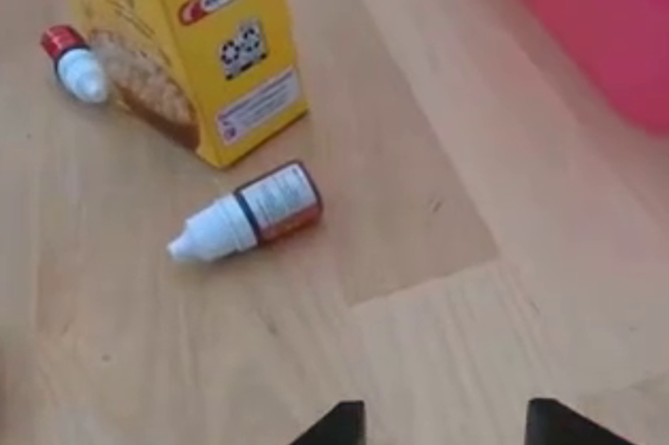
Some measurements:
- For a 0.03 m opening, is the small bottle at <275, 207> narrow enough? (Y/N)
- Y.
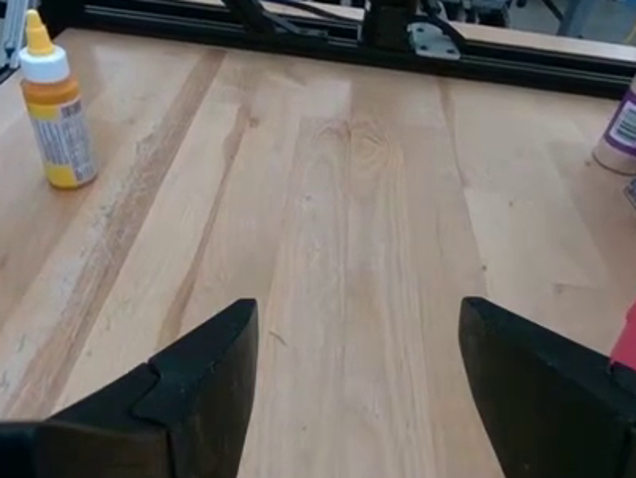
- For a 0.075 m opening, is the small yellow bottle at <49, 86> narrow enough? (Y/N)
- Y.
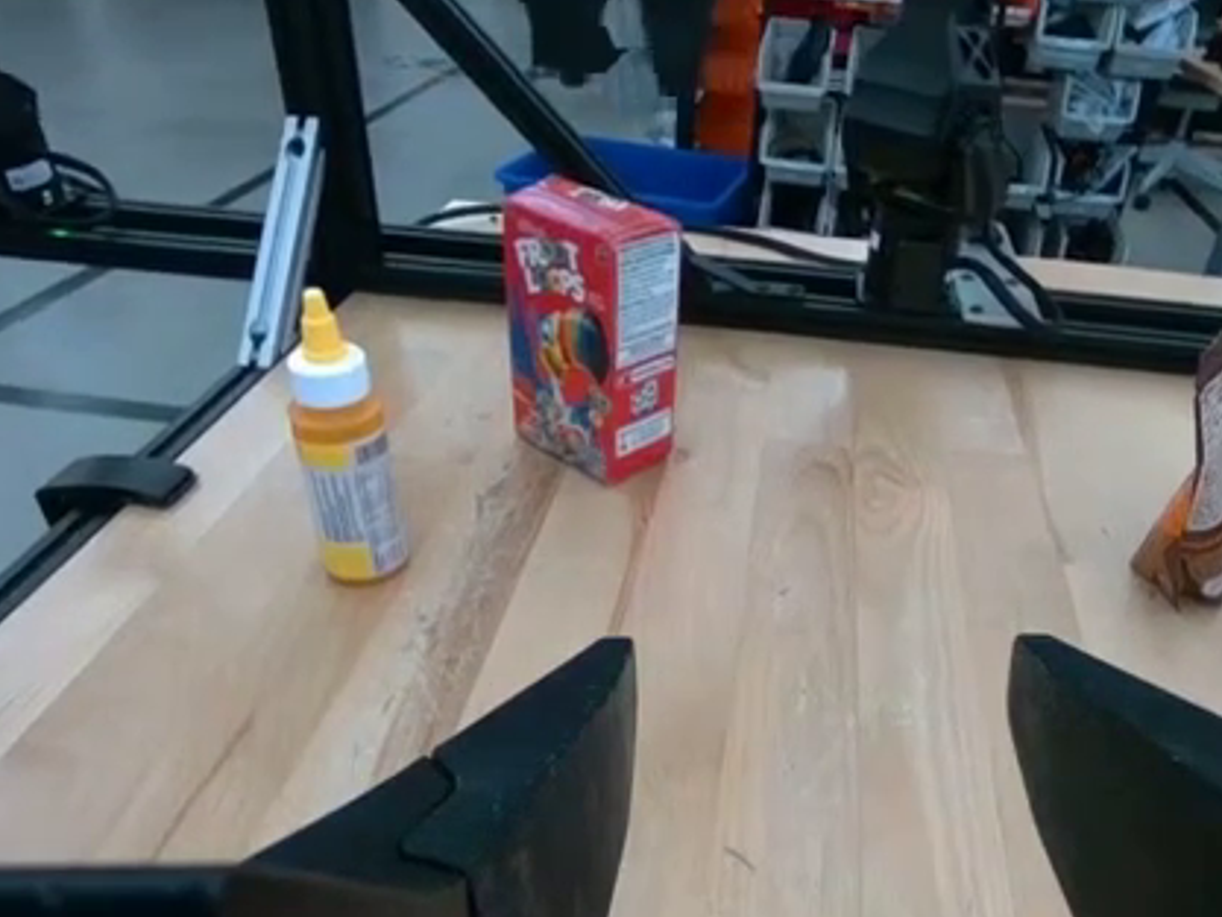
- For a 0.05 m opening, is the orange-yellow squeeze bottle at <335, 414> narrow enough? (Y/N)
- Y.
